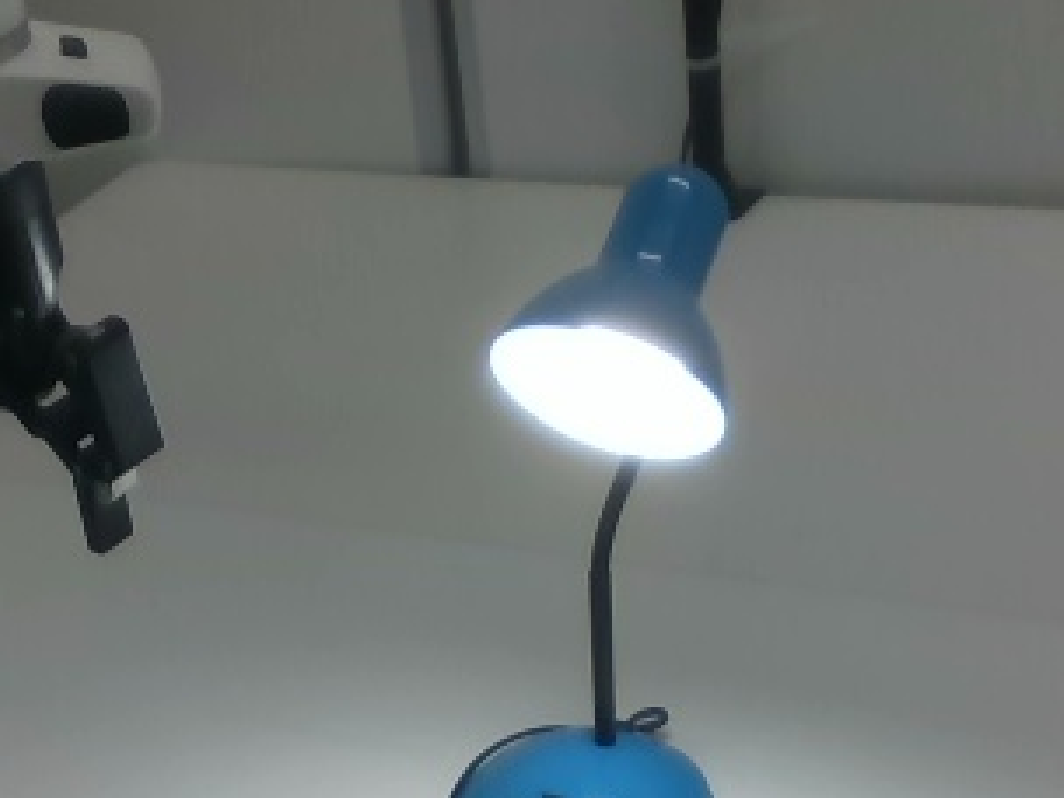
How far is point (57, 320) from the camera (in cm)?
85.1
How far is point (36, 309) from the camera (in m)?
0.84
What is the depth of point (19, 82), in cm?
78.4
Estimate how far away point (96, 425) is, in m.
0.84
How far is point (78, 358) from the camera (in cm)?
82.8
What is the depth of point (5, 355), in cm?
85.6
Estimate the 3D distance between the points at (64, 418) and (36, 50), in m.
0.15
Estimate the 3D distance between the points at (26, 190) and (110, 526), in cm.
14.3
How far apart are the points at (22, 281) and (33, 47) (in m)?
0.09
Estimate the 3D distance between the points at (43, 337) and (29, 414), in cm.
3.3
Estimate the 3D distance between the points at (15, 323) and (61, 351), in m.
0.02
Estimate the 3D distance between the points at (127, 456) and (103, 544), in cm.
5.3
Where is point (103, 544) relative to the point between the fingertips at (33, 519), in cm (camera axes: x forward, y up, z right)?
-3.4, -1.2, 3.5
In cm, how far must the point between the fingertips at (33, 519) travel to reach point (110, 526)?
5.7
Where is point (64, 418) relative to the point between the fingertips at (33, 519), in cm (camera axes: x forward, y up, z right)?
-6.2, 3.8, 2.4
